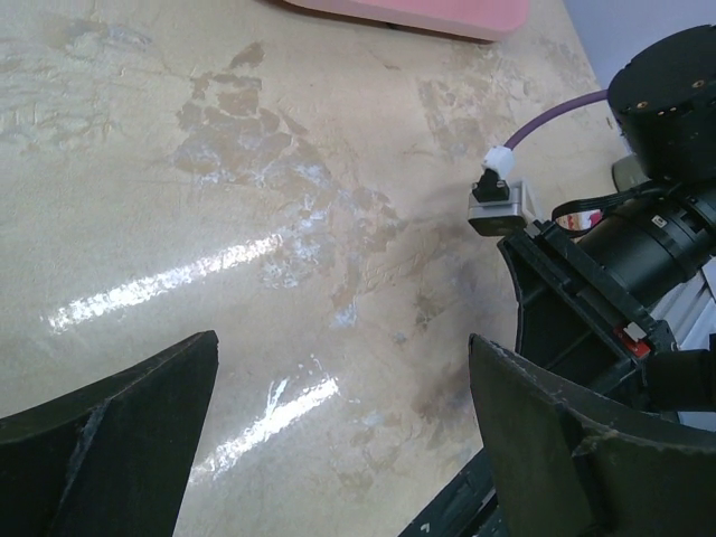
Question: What's the z-distance of point (651, 258) from the camera (metres)? Round it.
Answer: 0.24

Question: What distance is point (644, 427) from the camera at (metres)? Round it.
Answer: 0.07

Question: Point (609, 517) is it farther from camera than point (238, 278)?
Answer: no

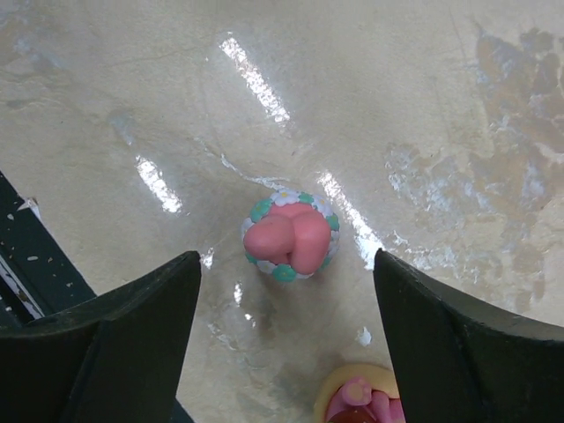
Question: What's the z-distance of point (256, 248) from the camera (metres)? Round it.
Answer: 0.12

Question: What distance is point (351, 342) from the camera at (metres)? Round it.
Answer: 0.20

Question: Point (270, 267) is it farther from camera than point (48, 165)?
Answer: no

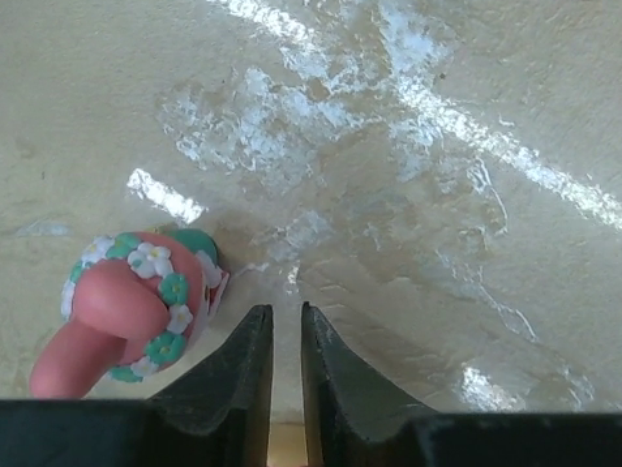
Question: What's the z-distance of point (612, 227) from the camera (metres)? Round it.
Answer: 0.16

Question: What distance is point (312, 97) from the camera at (metres)? Round it.
Answer: 0.17

Question: Point (387, 65) is it farther from camera than point (155, 292)?
Answer: yes

